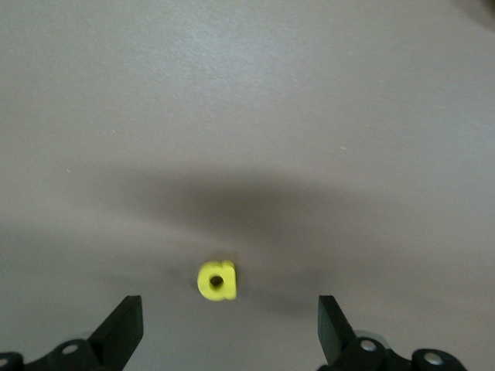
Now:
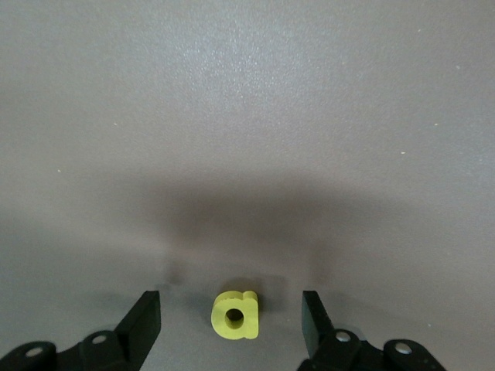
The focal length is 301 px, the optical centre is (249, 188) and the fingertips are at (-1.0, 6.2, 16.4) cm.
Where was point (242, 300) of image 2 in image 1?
[222, 269]
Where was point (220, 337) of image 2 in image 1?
[205, 299]
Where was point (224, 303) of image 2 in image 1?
[208, 271]
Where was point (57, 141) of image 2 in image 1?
[64, 146]
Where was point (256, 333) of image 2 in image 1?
[234, 295]
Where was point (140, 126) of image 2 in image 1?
[134, 132]
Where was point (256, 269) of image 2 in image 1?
[233, 243]
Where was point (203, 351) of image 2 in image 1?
[191, 310]
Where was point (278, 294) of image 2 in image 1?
[252, 263]
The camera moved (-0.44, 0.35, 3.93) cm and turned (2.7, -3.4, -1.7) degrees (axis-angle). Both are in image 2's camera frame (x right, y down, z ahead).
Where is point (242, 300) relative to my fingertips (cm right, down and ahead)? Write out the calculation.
In image 1: (222, 269)
Lens distortion: small
Corrected for the turn = (222, 269) rotated by (-2.7, 3.4, 1.7) degrees = (237, 283)
Parallax in y = 283 − 300 = -17 px
Pixels from centre = 283 − 188 = 95 px
Depth = (focal length × move down − pixels from centre × move ahead) ÷ parallax = (301 × 0.35 − 95 × 3.93) ÷ (-17) = (105.35 − 373.35) ÷ (-17) = -268 ÷ (-17) = 15.8 cm
Right of the camera = (x − centre x) × depth ÷ focal length = (242 − 249) × 15.8 ÷ 301 = -0.4 cm
Down from the camera = (y − centre y) × depth ÷ focal length = (300 − 188) × 15.8 ÷ 301 = 5.9 cm
From the fingertips = (right, down, depth) − fingertips = (-0.4, 5.9, 15.8) − (-1.0, 6.2, 16.4) = (0.6, -0.3, -0.6) cm
Would the fingertips close on that exact spot? yes
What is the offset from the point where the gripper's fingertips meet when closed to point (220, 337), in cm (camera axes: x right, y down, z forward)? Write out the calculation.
In image 1: (205, 299)
Lens distortion: small
Corrected for the turn = (205, 299) rotated by (-2.7, 3.4, 1.7) degrees = (219, 313)
Parallax in y = 313 − 337 = -24 px
Pixels from centre = 313 − 188 = 125 px
Depth = (focal length × move down − pixels from centre × move ahead) ÷ parallax = (301 × 0.35 − 125 × 3.93) ÷ (-24) = (105.35 − 491.25) ÷ (-24) = -385.9 ÷ (-24) = 16.1 cm
Right of the camera = (x − centre x) × depth ÷ focal length = (220 − 249) × 16.1 ÷ 301 = -1.6 cm
Down from the camera = (y − centre y) × depth ÷ focal length = (337 − 188) × 16.1 ÷ 301 = 8.0 cm
From the fingertips = (right, down, depth) − fingertips = (-1.6, 8.0, 16.1) − (-1.0, 6.2, 16.4) = (-0.6, 1.8, -0.3) cm
Would the fingertips close on that exact spot? maybe
